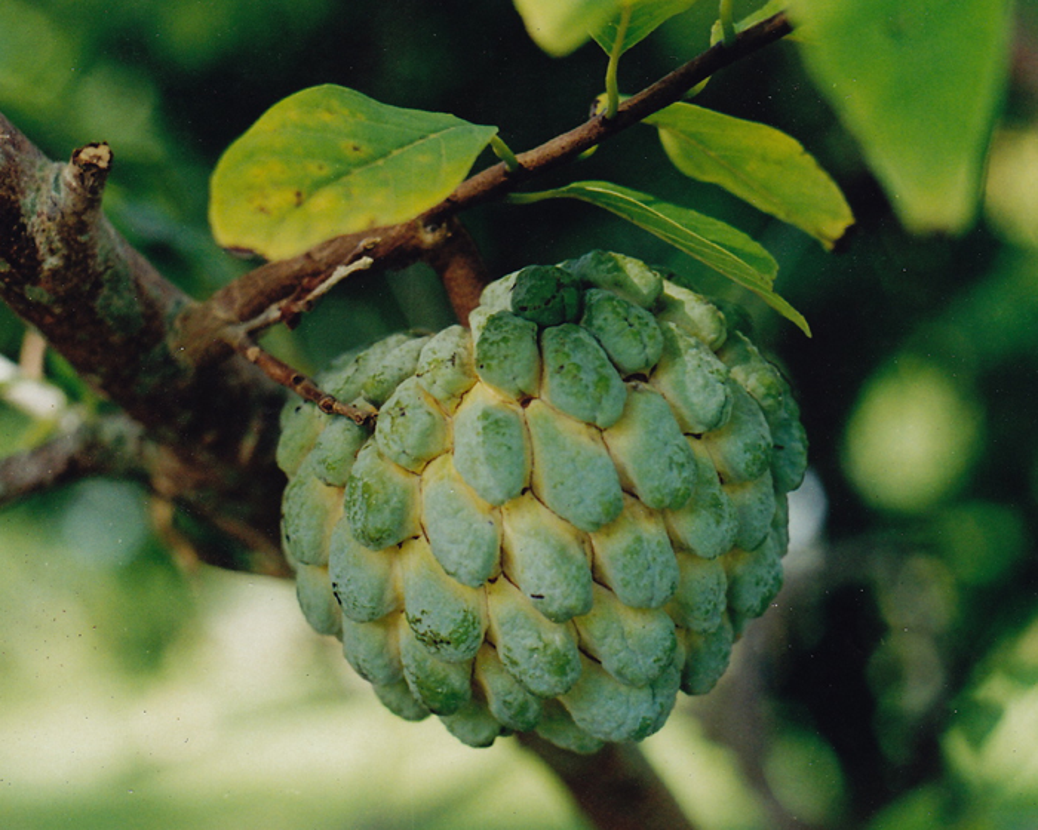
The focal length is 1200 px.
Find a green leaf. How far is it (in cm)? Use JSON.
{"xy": [685, 234], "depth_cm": 18.0}
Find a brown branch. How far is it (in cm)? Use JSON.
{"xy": [442, 214], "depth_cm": 21.0}
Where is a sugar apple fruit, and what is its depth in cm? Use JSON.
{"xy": [544, 504], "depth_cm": 18.5}
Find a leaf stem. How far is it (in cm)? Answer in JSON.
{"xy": [614, 65], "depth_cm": 17.9}
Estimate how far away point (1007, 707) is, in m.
0.281
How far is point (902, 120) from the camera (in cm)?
10.8
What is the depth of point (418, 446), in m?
0.186
